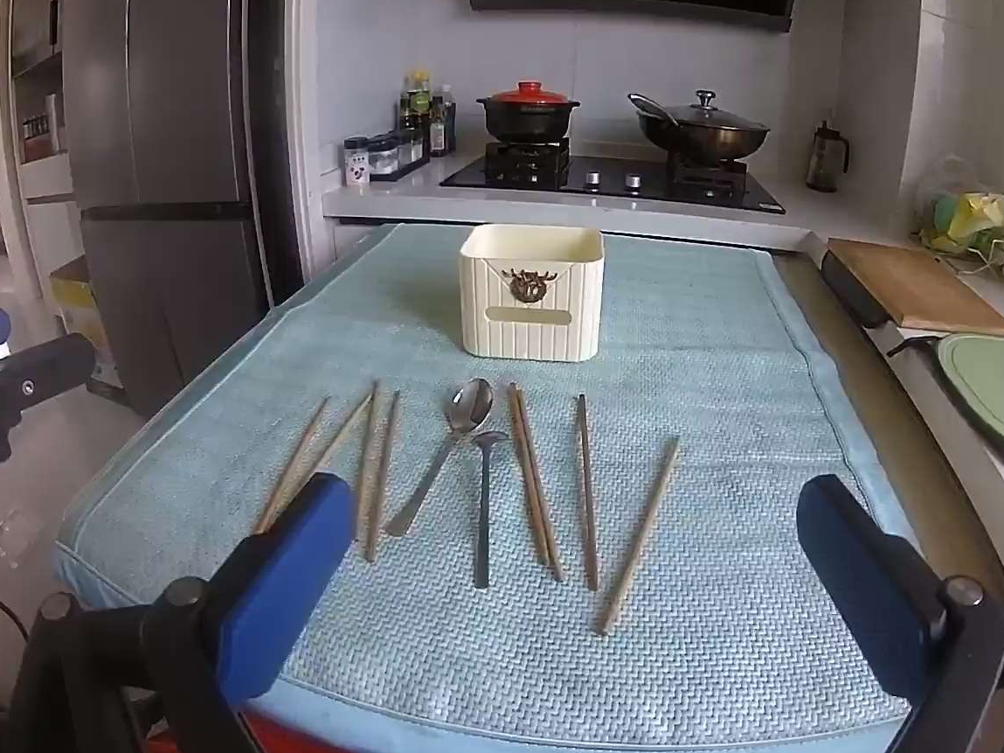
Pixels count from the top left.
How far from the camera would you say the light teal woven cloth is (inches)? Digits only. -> 10.9
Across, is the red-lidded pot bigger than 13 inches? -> No
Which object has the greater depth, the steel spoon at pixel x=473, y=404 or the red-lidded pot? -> red-lidded pot
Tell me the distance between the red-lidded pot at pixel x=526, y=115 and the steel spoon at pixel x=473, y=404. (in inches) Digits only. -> 33.9
